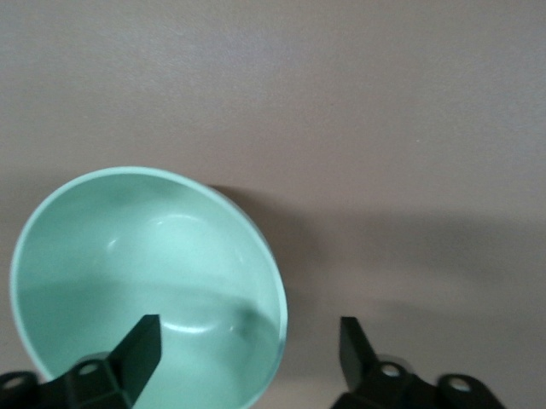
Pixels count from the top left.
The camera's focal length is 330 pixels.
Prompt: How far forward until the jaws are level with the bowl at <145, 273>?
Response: 40 mm

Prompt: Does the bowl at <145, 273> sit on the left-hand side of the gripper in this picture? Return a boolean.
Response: True

